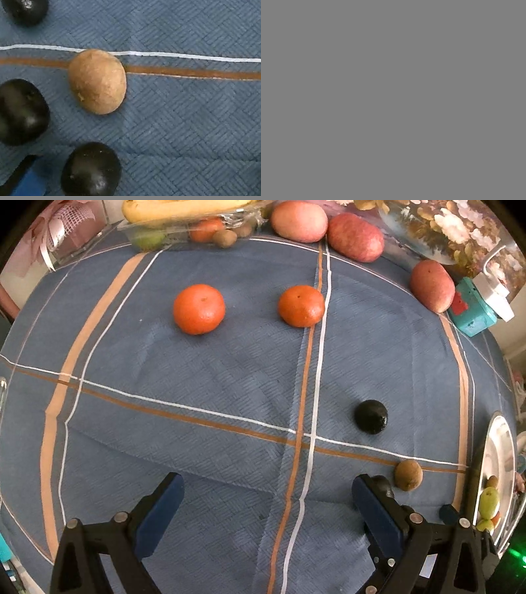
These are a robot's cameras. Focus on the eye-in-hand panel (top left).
What is the depth value of the kiwi @ [97, 81]? I need it in inches. Roughly is fine. Tell me briefly.
4 inches from the camera.

The kiwi @ [97, 81] width? I need it in inches. Roughly is fine. Tell me briefly.
About 1 inch.

